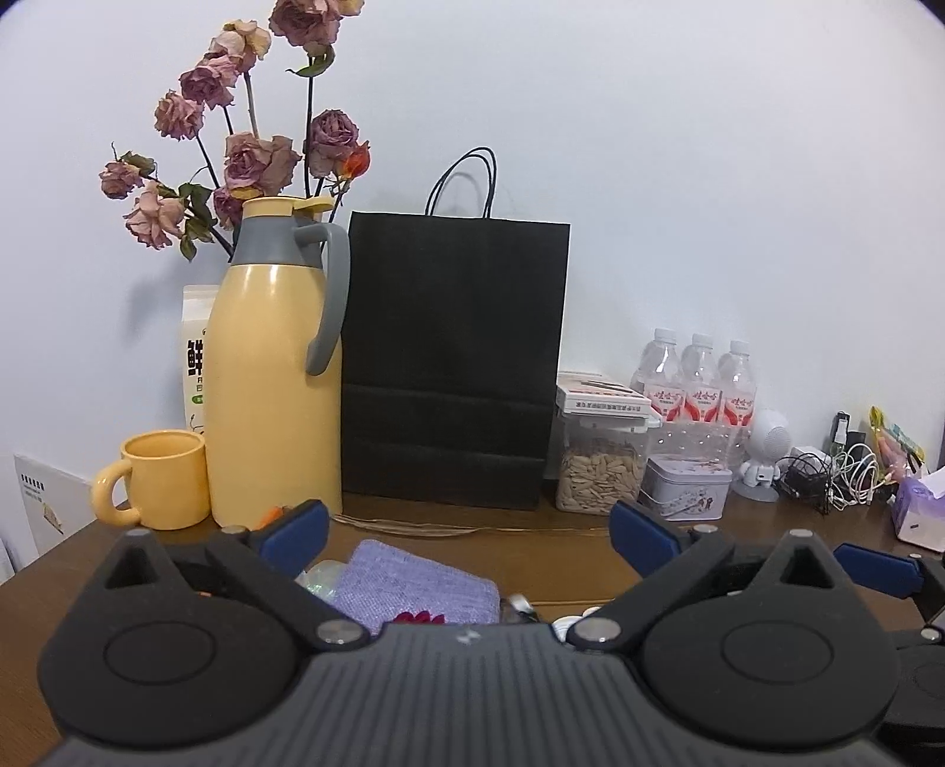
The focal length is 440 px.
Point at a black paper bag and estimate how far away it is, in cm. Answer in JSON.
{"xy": [450, 337], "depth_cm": 48.1}
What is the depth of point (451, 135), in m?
0.535
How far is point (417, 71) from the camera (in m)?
0.514
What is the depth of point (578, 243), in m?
0.561
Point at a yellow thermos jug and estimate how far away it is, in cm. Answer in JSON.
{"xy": [273, 328], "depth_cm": 33.8}
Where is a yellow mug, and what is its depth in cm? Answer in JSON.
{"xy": [162, 467], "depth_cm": 33.1}
